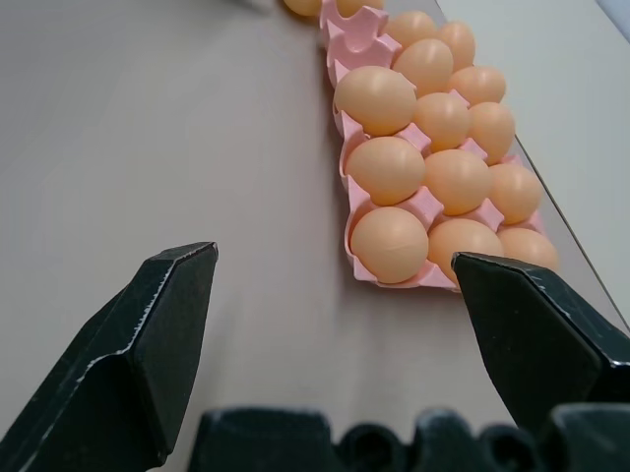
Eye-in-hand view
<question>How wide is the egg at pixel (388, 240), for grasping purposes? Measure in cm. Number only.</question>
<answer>3.7</answer>
